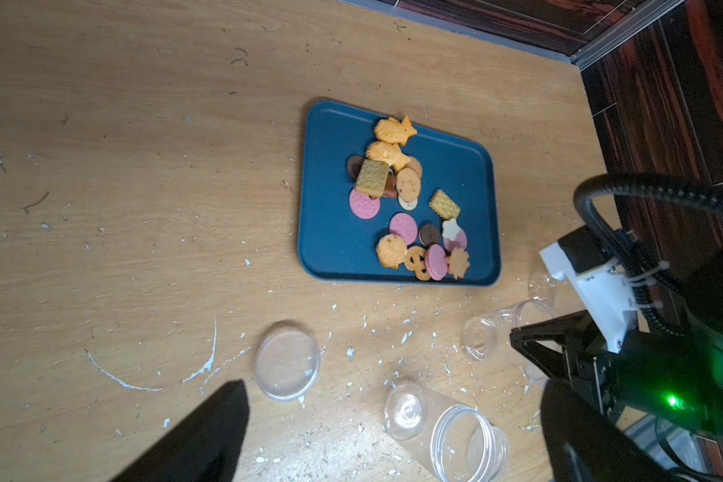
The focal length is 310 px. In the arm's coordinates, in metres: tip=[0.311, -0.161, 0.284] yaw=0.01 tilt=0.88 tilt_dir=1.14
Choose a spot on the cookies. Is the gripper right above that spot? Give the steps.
Cookies: at (407, 202)
Spot straight below the gripper: (272, 345)
Error right in the image ≈ 0.161 m
Error up in the image ≈ 0.174 m
Image right, in the arm's axes = (cos(yaw), sin(yaw)) = (cos(0.01), sin(0.01)) = (1.000, 0.010)
Image up, in the arm's axes = (-sin(yaw), cos(yaw)) = (-0.010, 1.000)
Move = error right · image right + error up · image up = 0.161 · (1.000, 0.010) + 0.174 · (-0.010, 1.000) = (0.159, 0.176) m
Target = tip + move = (0.311, -0.161) + (0.159, 0.176) = (0.470, 0.015) m
Distance to move = √(0.159² + 0.176²) = 0.237 m
Lined up (within 0.02 m)? 0.237 ≥ 0.02, so no
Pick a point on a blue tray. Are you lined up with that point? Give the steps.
Blue tray: at (332, 230)
Spot straight below the gripper: (272, 345)
Error right in the image ≈ 0.057 m
Error up in the image ≈ 0.125 m
Image right, in the arm's axes = (cos(yaw), sin(yaw)) = (cos(0.01), sin(0.01)) = (1.000, 0.010)
Image up, in the arm's axes = (-sin(yaw), cos(yaw)) = (-0.010, 1.000)
Move = error right · image right + error up · image up = 0.057 · (1.000, 0.010) + 0.125 · (-0.010, 1.000) = (0.056, 0.126) m
Target = tip + move = (0.311, -0.161) + (0.056, 0.126) = (0.367, -0.035) m
Distance to move = √(0.056² + 0.126²) = 0.138 m
Lined up (within 0.02 m)? 0.138 ≥ 0.02, so no
